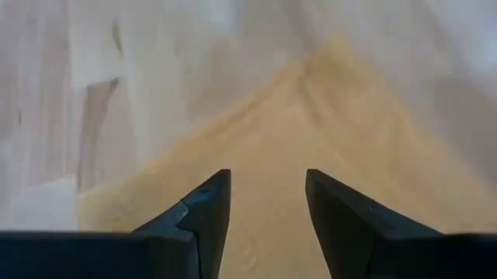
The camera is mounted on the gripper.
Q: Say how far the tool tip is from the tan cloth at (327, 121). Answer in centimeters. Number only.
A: 9.8
